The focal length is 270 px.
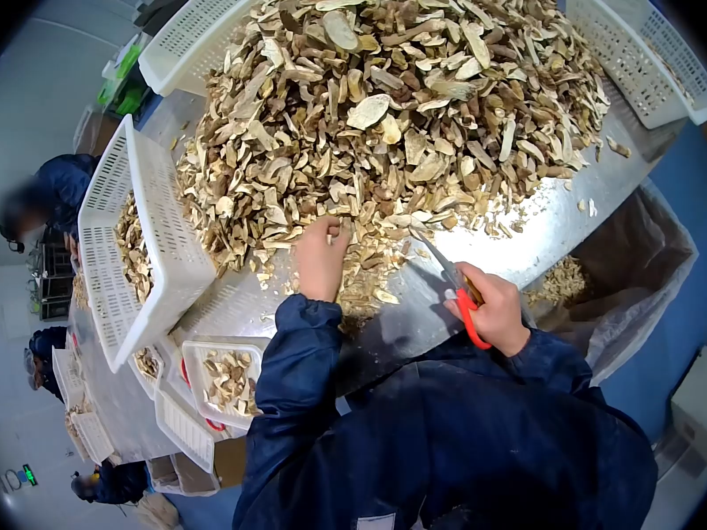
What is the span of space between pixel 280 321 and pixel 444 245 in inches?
10.55

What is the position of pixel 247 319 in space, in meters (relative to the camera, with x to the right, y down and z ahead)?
(-0.213, 0.106, 0.508)

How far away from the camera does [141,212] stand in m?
0.35

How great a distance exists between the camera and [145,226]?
0.35 metres

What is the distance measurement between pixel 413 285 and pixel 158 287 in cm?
40.0

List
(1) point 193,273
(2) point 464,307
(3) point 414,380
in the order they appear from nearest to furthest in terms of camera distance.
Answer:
(3) point 414,380 < (2) point 464,307 < (1) point 193,273

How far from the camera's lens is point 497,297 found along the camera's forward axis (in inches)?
11.59

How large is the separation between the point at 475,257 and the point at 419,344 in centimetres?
16.3

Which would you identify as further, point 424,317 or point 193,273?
point 193,273

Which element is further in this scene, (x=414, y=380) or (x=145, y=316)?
(x=145, y=316)

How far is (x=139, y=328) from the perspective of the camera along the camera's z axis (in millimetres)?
368

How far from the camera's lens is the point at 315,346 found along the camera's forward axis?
1.155 ft

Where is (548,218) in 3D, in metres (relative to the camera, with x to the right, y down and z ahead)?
(0.312, -0.079, 0.350)

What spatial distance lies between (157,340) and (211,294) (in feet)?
0.88

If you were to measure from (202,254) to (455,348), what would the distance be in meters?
0.53

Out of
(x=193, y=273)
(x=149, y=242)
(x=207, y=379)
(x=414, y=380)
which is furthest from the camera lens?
(x=207, y=379)

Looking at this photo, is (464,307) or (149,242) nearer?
(464,307)

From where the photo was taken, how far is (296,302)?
1.151 ft

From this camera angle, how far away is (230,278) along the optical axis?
1.726 ft

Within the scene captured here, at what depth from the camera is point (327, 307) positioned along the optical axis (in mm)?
349

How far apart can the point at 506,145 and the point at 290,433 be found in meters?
0.49

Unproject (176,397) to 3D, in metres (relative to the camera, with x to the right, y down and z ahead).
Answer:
(-0.533, 0.391, 0.618)

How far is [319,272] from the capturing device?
1.205 ft
